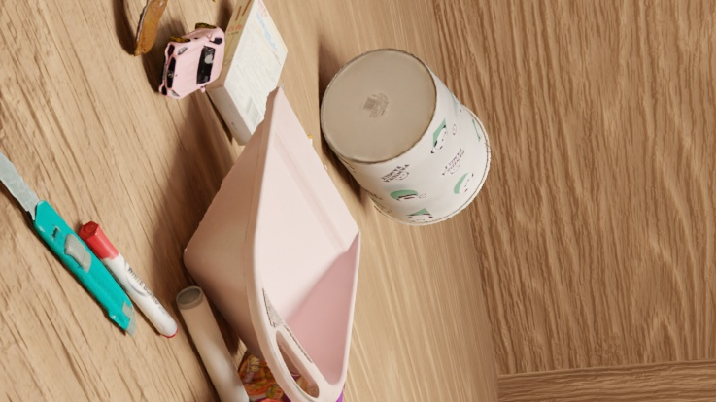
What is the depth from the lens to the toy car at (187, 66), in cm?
82.8
